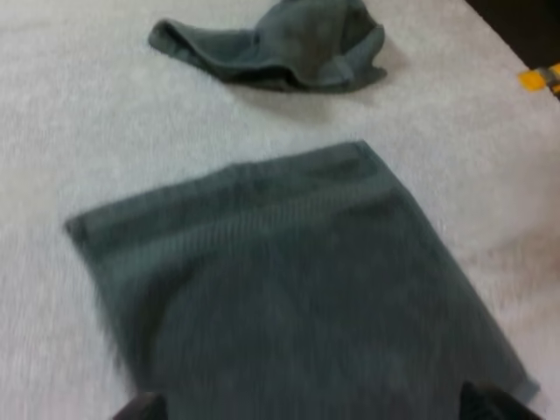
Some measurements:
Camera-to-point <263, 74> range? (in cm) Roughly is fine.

39 centimeters

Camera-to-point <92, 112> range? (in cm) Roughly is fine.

35 centimeters

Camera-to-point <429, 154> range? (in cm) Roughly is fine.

43 centimeters

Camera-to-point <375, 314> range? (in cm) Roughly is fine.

34 centimeters

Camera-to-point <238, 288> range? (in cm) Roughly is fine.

33 centimeters

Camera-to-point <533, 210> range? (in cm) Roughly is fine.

44 centimeters

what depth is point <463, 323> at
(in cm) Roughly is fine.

36 centimeters

